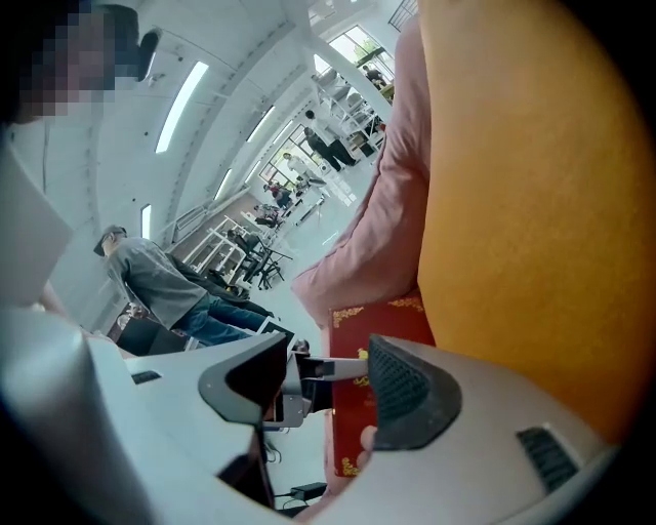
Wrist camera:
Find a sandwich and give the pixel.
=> not found
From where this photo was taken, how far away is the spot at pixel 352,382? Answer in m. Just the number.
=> 0.188
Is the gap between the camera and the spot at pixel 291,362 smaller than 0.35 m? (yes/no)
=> yes
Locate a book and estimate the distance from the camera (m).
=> 373,329, 0.238 m
